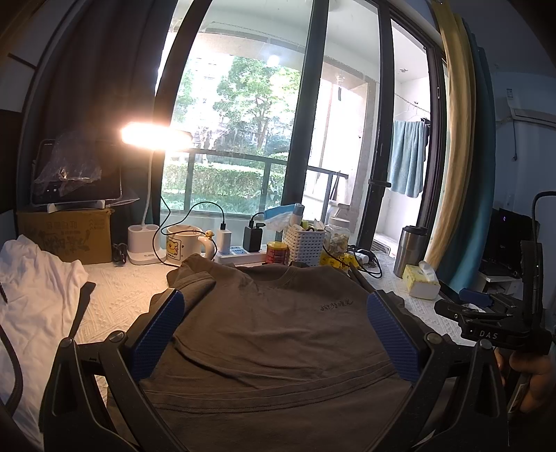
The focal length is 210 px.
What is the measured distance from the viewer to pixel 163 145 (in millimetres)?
364

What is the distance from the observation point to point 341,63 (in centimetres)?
67.4

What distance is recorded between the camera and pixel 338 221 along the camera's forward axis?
603 mm

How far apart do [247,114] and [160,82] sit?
306mm

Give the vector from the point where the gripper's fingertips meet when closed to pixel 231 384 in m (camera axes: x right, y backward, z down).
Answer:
(-0.054, -0.080, 0.154)

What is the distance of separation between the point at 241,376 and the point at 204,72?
76.3 centimetres

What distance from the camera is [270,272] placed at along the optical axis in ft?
1.649

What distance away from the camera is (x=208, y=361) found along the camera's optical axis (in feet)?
0.782

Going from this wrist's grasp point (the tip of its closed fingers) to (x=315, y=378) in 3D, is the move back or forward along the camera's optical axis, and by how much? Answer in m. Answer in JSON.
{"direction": "forward", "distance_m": 0.105}

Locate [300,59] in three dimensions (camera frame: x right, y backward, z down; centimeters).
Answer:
(9.2, -60.7, -63.5)

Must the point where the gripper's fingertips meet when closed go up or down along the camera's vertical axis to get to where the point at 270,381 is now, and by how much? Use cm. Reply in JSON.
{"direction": "down", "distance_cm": 15.8}

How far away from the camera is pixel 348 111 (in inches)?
28.88

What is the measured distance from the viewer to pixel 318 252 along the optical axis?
0.599 meters

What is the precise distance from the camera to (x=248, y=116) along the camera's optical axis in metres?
0.618

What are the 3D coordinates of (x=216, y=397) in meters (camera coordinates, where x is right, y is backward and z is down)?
(-0.068, -0.182, 0.190)

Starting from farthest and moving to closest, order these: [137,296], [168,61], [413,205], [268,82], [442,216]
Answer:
[413,205], [442,216], [268,82], [168,61], [137,296]

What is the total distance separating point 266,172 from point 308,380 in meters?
0.615

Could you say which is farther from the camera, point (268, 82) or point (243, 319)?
point (268, 82)

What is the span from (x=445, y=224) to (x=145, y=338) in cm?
118.4

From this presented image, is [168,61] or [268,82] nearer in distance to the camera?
[168,61]

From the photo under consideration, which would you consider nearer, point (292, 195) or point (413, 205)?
point (292, 195)

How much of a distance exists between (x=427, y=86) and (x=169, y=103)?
290.3 centimetres

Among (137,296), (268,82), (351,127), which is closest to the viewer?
(137,296)

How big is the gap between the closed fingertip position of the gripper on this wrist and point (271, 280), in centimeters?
37.1

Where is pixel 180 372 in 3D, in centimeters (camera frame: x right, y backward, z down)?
(-12.0, -20.5, 17.7)

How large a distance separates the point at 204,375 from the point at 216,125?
0.640 meters

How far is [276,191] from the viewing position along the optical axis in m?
0.730
